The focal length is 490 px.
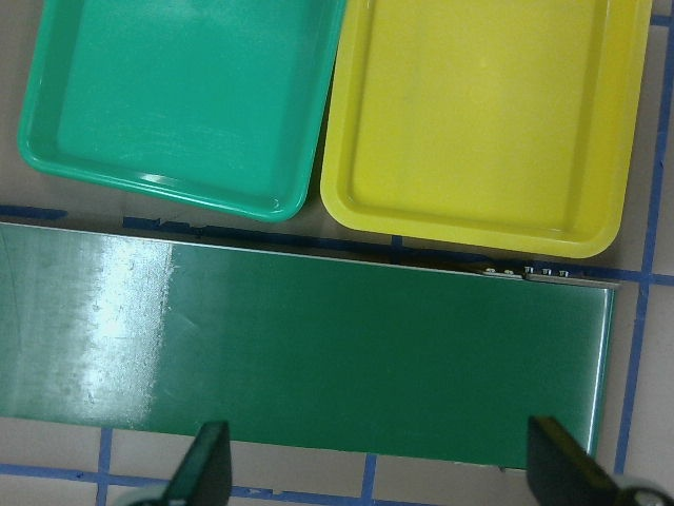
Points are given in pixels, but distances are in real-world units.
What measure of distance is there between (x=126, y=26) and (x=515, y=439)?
47.7cm

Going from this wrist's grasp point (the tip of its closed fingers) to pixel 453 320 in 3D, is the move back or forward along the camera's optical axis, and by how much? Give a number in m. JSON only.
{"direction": "forward", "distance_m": 0.222}

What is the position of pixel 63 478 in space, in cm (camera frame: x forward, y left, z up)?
(44.9, 25.4, -20.7)

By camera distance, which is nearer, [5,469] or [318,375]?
[318,375]

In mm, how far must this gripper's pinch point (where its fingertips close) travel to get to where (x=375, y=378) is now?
226

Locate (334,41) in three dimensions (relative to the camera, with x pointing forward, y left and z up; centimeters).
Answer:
(40.8, 0.4, 17.6)

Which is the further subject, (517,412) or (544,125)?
(544,125)

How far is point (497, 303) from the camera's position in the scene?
382 millimetres

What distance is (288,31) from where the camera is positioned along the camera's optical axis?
432mm

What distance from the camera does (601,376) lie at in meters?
0.387

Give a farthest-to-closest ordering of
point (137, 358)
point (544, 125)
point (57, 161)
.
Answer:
point (544, 125) > point (57, 161) > point (137, 358)

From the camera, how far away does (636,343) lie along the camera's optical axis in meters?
0.456

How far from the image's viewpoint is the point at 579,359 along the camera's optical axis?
0.384 metres

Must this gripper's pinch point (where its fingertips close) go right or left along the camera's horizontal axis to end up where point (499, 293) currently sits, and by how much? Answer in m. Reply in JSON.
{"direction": "right", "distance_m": 0.113}

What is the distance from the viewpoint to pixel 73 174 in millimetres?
411

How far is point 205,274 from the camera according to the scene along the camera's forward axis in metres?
0.376

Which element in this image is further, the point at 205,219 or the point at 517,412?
the point at 205,219

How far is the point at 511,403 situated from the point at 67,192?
41.9 centimetres

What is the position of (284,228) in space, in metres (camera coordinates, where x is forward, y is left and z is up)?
(0.444, 0.049, 0.022)

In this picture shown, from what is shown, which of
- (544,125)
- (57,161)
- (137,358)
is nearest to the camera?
(137,358)

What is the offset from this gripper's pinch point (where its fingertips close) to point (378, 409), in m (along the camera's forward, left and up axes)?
(0.223, -0.019, -0.065)

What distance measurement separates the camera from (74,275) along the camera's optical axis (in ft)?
1.224

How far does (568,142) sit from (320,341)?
0.938 feet

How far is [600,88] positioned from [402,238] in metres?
0.223

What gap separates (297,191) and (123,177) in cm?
14.9

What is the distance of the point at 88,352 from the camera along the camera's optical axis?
0.376m

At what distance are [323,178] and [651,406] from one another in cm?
37.3
